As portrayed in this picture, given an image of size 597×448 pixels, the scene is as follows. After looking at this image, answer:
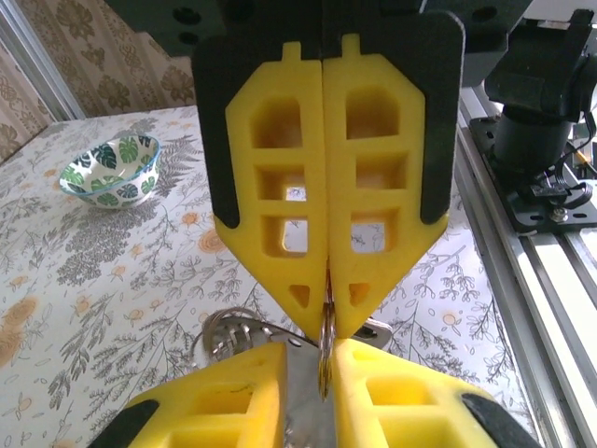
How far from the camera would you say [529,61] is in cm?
29.0

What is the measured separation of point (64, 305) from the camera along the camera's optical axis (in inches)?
13.89

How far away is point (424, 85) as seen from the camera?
0.228ft

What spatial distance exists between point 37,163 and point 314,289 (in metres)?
0.68

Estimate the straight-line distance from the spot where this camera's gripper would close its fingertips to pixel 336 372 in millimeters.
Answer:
18

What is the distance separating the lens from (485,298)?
28.6 cm

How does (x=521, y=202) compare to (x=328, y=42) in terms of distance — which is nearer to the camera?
(x=328, y=42)

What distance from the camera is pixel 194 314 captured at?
0.32m

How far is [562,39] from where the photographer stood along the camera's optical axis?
0.893ft

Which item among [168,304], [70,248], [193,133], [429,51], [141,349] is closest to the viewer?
[429,51]

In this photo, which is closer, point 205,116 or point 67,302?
point 205,116

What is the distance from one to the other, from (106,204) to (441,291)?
375 mm

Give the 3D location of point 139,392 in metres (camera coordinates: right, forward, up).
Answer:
(-0.124, 0.276, -0.128)

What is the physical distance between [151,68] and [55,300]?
0.49 metres

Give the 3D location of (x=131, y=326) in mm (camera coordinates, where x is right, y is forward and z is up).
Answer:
(-152, 322, -91)

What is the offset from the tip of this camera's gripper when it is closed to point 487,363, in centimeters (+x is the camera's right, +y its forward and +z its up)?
(12.7, 15.6, -6.2)

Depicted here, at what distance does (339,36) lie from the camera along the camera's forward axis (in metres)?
0.07

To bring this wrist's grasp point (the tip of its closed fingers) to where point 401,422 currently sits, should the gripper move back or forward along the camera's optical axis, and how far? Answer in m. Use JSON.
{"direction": "back", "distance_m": 0.035}

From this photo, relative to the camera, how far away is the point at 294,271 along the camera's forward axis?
8.3 centimetres

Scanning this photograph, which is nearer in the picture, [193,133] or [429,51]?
[429,51]

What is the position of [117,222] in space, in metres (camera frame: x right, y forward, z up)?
(-0.224, 0.438, 0.002)

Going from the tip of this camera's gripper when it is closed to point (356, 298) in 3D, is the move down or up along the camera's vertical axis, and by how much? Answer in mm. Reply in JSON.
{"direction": "up", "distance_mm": 17}

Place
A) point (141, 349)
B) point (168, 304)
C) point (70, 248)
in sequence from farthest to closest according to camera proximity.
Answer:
point (70, 248), point (168, 304), point (141, 349)

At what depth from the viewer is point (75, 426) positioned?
26.4 centimetres

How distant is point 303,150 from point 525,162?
363 mm

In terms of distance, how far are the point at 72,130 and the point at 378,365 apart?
30.51 inches

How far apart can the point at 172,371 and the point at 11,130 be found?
62.9 centimetres
